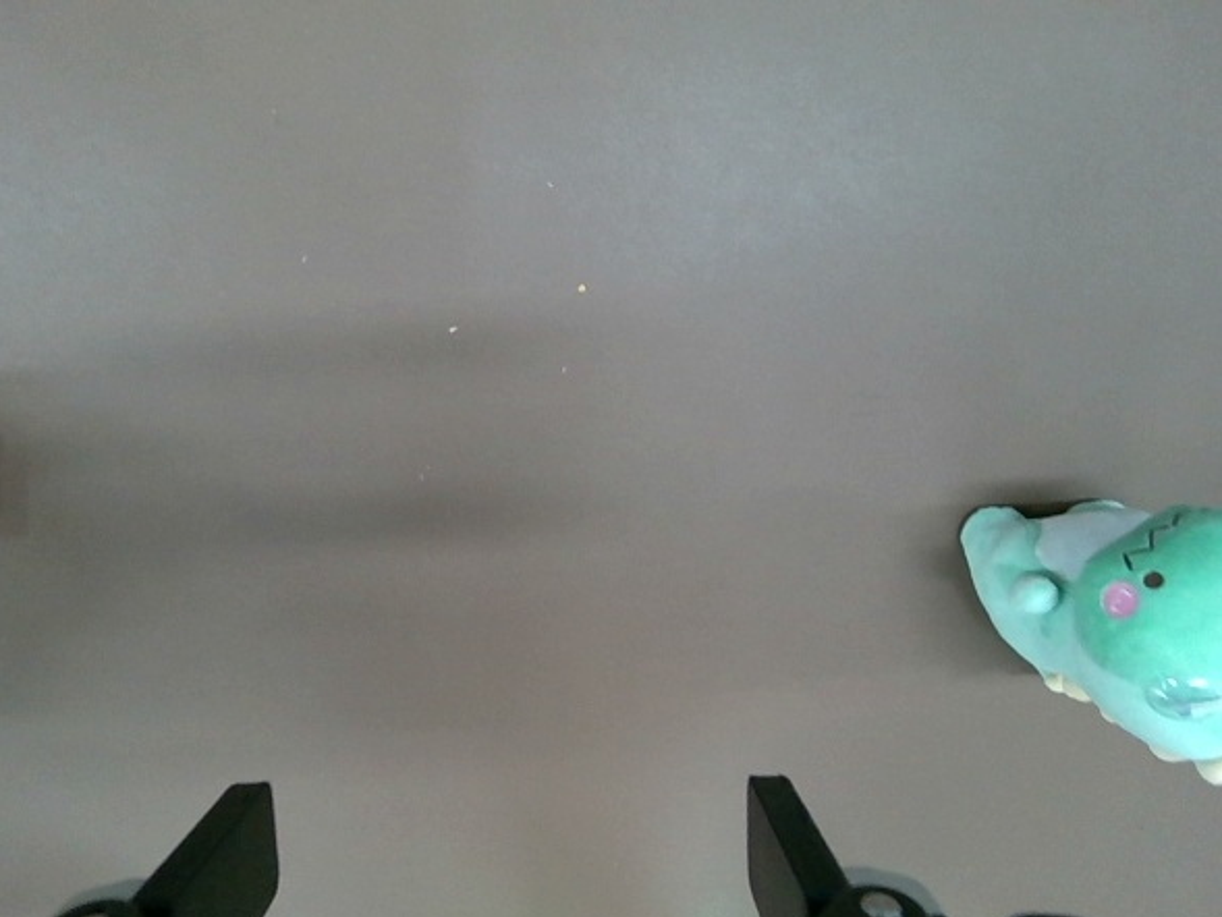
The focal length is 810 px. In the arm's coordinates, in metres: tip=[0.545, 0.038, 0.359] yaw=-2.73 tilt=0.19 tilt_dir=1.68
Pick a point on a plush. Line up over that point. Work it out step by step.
Plush: pixel (1102, 590)
Spot straight below the gripper: (574, 430)
Offset right in the picture ≈ 0.263 m
Offset up in the picture ≈ -0.053 m
Picture right, in the arm's axes = (cos(yaw), sin(yaw)) = (cos(-2.73), sin(-2.73)) = (-0.916, -0.400)
Picture up, in the arm's axes = (-sin(yaw), cos(yaw)) = (0.400, -0.916)
Move = offset right × picture right + offset up × picture up = 0.263 × (-0.916, -0.400) + (-0.053) × (0.400, -0.916) = (-0.262, -0.057) m
Target = tip + move = (0.545, 0.038) + (-0.262, -0.057) = (0.283, -0.019) m
Length of the move = √((-0.262)² + (-0.057)²) = 0.268 m
Lined up to begin with (within 0.02 m)? 0.268 ≥ 0.02, so no
